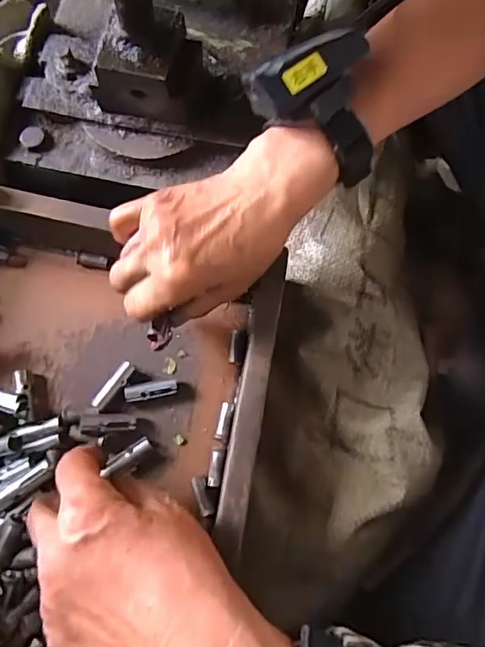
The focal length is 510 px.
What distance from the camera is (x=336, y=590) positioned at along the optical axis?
0.359 metres

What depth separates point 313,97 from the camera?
271 mm

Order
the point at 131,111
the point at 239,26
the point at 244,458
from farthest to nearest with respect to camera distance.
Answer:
the point at 239,26 > the point at 131,111 > the point at 244,458

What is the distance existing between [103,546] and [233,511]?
8.7 cm

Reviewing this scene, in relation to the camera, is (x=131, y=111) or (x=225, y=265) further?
(x=131, y=111)

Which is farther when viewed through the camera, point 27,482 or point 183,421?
point 183,421

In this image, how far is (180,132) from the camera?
1.237 ft

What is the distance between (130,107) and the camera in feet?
1.196

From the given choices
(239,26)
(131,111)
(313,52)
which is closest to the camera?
(313,52)

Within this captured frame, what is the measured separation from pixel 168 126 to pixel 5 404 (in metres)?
0.230

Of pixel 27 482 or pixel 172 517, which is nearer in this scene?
pixel 172 517

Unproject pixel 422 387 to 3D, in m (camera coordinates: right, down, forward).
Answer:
(0.135, 0.045, 0.404)

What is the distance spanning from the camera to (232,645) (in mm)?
234

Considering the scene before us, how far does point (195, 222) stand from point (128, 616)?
0.192 meters

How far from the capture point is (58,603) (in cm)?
25.3

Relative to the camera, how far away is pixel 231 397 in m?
0.383

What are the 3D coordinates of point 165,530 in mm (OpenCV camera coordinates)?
(-37, 95, 259)

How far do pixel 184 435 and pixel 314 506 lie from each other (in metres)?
0.099

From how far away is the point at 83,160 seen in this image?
391mm

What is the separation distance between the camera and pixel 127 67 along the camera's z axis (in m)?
0.320

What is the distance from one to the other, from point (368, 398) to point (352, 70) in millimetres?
232

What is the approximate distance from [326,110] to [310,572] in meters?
0.289

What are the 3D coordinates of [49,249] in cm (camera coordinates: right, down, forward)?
(-15.5, -6.0, 40.1)
